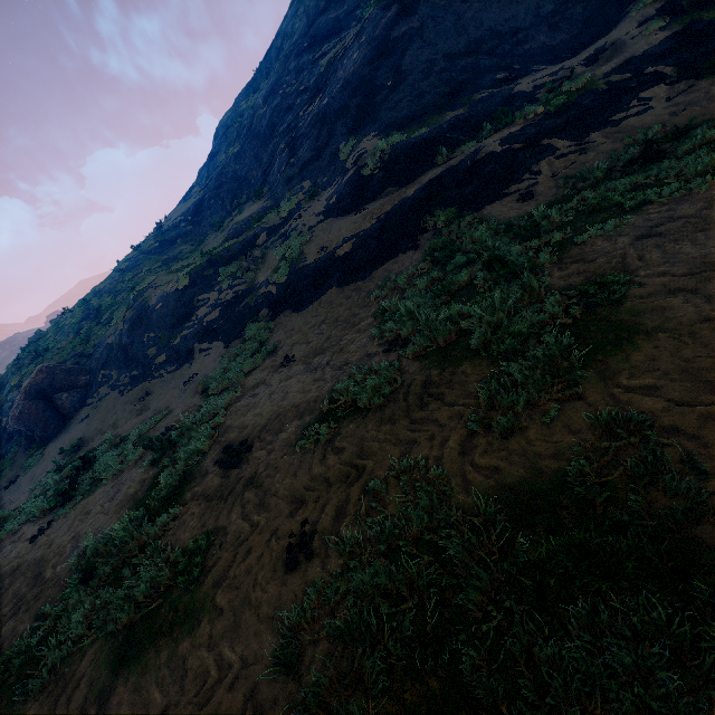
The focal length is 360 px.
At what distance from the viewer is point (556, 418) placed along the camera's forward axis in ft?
10.2

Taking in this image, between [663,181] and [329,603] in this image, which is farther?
[663,181]

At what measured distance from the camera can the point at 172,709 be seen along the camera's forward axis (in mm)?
2723

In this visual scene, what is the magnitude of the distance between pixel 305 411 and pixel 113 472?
6080mm

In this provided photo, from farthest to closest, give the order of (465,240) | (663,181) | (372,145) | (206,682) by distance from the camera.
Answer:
(372,145)
(465,240)
(663,181)
(206,682)

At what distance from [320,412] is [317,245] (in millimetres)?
8866

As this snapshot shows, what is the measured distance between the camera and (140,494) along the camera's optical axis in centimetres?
670

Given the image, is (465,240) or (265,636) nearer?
(265,636)

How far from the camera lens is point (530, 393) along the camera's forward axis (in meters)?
3.36

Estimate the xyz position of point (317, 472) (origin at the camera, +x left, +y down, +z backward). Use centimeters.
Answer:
(48, 138, -430)

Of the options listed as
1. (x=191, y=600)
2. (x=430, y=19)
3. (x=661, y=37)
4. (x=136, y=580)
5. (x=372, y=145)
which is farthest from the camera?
(x=430, y=19)

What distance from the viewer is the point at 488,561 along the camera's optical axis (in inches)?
90.0

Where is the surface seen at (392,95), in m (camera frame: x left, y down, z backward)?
(-1.52, -11.32, -15.45)

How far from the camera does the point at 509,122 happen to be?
10258mm

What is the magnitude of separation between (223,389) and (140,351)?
359 inches

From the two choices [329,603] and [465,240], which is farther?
[465,240]

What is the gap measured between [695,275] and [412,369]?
3.22 metres

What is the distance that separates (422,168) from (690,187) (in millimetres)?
8842

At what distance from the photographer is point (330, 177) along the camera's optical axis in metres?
16.1

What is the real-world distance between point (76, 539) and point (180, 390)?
6.33 meters

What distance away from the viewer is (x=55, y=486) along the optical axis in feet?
35.3

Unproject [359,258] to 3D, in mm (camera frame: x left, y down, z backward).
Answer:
(-52, -3070, -11102)

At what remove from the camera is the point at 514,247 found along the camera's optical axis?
6.99 m
